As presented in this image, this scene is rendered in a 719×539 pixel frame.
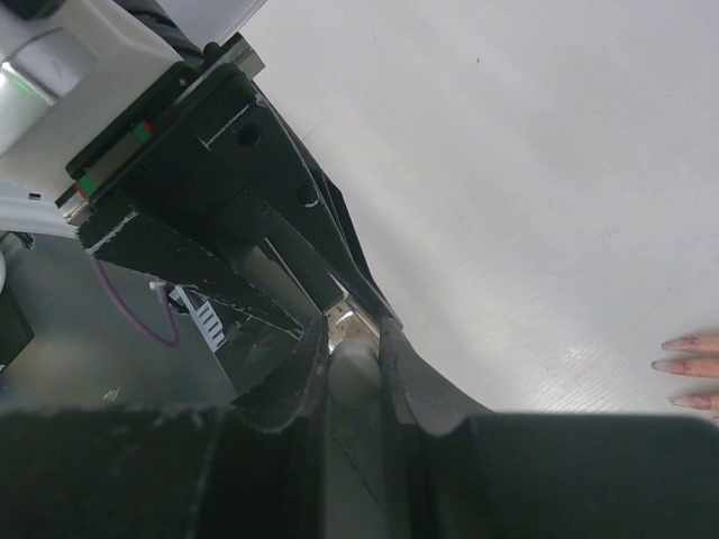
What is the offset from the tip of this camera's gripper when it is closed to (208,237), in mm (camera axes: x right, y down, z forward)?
(-55, -31, 11)

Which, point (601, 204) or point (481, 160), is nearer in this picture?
point (601, 204)

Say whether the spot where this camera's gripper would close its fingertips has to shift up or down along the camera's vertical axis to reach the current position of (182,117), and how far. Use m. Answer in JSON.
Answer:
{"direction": "up", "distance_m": 0.064}

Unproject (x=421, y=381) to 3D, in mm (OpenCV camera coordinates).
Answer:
(13, 22, 90)

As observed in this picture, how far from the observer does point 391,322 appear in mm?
134

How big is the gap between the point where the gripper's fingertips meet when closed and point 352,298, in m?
0.034

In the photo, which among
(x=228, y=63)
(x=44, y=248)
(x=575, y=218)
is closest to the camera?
(x=228, y=63)

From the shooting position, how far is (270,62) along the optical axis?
1.847 ft

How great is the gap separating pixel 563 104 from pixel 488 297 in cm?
20.2

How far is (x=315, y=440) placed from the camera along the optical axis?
6.2 cm

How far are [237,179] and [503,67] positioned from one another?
0.391 meters

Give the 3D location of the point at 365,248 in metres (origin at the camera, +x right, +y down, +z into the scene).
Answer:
(0.005, -0.029, 0.472)

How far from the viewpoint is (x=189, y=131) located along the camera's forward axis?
13.3 cm

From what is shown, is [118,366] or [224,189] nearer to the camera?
[224,189]

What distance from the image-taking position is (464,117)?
457 mm

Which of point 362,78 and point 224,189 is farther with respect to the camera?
point 362,78

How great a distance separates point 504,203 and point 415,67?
0.191 m

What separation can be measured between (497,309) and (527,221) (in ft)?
0.291

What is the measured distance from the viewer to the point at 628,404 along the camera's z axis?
364 millimetres

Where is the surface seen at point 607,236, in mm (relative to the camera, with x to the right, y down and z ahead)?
(222, -35, 391)

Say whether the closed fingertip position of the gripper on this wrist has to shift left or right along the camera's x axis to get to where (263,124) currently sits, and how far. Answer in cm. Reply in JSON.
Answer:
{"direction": "left", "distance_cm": 2.8}

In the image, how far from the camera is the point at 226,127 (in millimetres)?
127

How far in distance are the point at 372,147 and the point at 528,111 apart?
165mm

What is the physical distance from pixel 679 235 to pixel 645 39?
191 millimetres

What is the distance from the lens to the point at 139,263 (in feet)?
0.465

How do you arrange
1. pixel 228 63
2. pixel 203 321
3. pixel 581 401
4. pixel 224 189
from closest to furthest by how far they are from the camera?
pixel 228 63 → pixel 224 189 → pixel 581 401 → pixel 203 321

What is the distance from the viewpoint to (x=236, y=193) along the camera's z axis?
0.170 m
